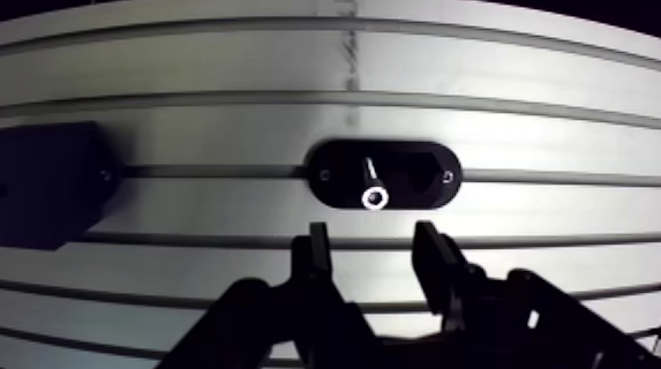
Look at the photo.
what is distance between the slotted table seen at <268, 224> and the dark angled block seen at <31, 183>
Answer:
16 cm
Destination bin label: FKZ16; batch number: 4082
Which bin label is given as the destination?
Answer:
Bin label FKZ16
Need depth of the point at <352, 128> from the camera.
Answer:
29 cm
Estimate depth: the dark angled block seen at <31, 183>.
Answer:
22 cm
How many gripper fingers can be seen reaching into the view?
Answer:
There are two gripper fingers.
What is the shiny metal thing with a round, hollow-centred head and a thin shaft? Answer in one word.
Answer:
Bolt
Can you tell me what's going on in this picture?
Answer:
A dark robot gripper is poised in front of a grooved silvery surface holding a black oval piece with a shiny metal part on it, with a dark blue block off to the left.
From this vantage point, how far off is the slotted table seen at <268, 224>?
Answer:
30 cm
